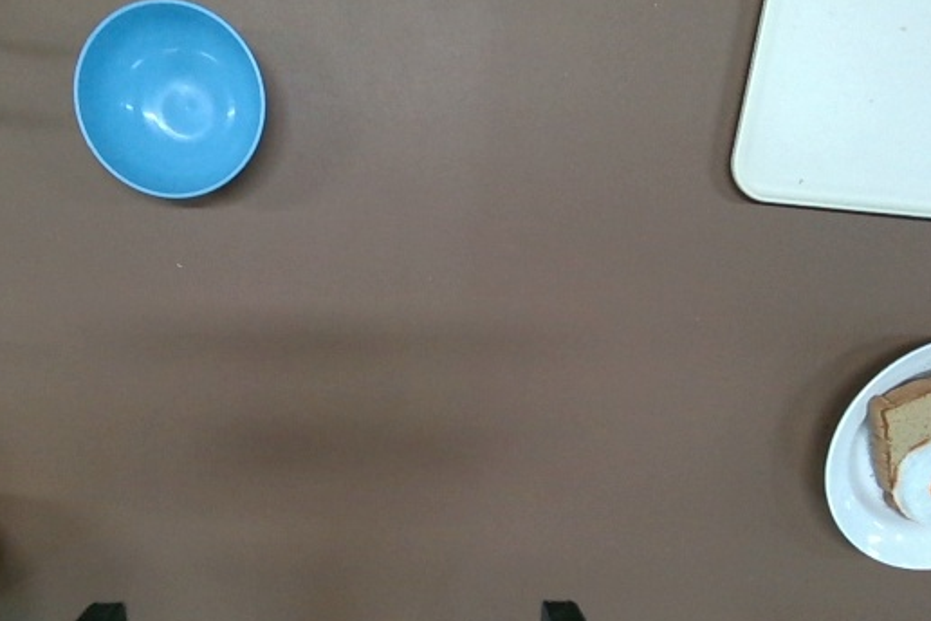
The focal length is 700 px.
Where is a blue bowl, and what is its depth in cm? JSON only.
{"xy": [168, 82], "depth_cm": 52.5}
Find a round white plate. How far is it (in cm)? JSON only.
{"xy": [894, 540], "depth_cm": 64.0}
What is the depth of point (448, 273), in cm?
58.2
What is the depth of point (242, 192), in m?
0.560
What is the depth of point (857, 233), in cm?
58.4
